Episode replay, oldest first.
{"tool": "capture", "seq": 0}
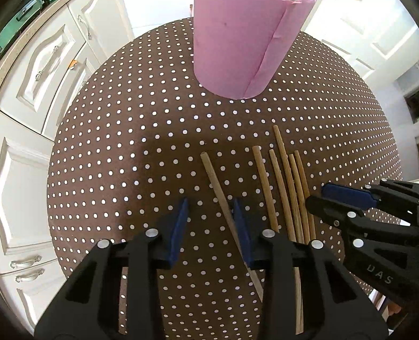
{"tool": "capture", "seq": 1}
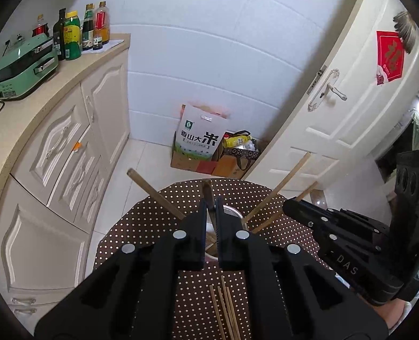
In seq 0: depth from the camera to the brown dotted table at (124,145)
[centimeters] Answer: Approximately 12.5 cm.
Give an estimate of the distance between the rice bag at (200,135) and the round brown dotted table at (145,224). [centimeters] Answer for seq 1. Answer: Approximately 69.3 cm.
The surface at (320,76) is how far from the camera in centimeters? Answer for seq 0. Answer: Approximately 15.7 cm.
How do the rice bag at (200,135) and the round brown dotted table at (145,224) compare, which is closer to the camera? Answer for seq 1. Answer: The round brown dotted table.
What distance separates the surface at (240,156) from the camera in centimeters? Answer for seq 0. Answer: Approximately 13.0 cm.
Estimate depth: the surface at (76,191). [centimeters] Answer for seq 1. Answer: Approximately 53.4 cm.
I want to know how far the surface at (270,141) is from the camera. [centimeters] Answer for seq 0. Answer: Approximately 13.4 cm.
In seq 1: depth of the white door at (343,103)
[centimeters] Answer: Approximately 57.2 cm.
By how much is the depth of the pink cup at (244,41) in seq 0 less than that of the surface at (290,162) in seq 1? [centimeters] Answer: 91.3 cm.
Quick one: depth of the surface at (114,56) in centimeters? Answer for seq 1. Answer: Approximately 52.0 cm.
